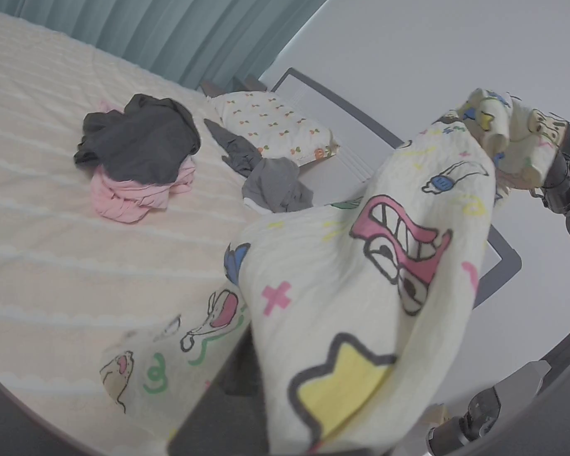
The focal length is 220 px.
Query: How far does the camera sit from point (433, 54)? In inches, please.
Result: 24.0 inches.
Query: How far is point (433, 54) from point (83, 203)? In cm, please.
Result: 122.1 centimetres.
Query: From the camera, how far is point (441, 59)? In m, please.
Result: 0.590 metres.
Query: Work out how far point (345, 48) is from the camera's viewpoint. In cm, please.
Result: 90.9 centimetres.
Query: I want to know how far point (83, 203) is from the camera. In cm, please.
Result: 26.4 centimetres.
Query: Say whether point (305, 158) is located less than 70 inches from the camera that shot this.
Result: Yes.
